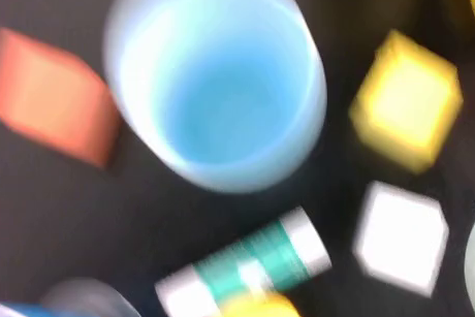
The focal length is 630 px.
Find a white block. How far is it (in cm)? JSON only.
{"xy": [404, 229], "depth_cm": 31.7}
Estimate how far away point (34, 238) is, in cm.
33.9
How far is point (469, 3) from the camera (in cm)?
35.9
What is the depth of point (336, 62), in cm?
35.5
